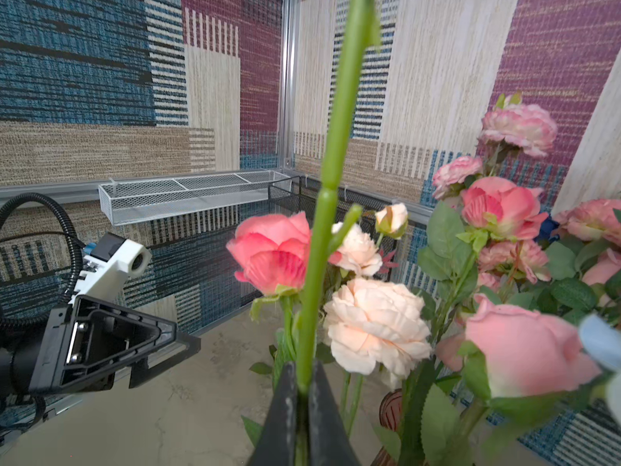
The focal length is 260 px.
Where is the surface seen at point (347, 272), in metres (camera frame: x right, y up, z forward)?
(0.029, -0.029, 0.209)

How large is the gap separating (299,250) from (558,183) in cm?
49.8

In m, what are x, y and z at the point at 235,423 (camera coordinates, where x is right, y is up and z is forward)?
(-0.149, -0.350, 0.515)

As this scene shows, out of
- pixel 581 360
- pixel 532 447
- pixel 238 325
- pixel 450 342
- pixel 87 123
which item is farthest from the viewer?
pixel 238 325

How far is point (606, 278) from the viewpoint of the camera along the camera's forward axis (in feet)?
0.899

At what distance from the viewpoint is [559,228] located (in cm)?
35.0

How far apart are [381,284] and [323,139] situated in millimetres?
597

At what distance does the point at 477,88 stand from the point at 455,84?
38 mm

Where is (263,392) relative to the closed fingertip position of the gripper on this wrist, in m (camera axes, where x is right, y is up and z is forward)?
(-0.099, -0.277, 0.479)

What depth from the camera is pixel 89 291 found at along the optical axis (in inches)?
9.96

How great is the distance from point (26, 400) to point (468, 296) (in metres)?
0.454

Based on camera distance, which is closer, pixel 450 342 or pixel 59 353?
pixel 59 353

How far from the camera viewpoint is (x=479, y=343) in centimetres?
15.2

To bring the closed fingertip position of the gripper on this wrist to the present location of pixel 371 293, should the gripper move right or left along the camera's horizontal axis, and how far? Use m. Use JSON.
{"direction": "right", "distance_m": 0.046}

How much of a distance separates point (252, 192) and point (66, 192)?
36.6 cm

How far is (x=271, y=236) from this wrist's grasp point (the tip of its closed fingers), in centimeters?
9.1

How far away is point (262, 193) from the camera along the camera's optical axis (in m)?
0.700

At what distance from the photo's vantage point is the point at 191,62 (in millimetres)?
558

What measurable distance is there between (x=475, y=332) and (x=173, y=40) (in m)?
0.672

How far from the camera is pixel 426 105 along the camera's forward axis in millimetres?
536

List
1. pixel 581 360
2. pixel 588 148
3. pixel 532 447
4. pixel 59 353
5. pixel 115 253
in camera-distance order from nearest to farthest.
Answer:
pixel 581 360, pixel 59 353, pixel 115 253, pixel 588 148, pixel 532 447

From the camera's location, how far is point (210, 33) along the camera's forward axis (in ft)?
1.871

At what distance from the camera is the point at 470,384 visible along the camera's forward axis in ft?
0.509

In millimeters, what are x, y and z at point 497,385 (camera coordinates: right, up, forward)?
(99, -76, 144)

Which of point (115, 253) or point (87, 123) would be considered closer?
point (115, 253)

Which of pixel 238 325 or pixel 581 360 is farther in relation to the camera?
pixel 238 325

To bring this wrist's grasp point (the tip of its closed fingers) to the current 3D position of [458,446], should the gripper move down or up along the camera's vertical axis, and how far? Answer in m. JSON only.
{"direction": "down", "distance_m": 0.070}
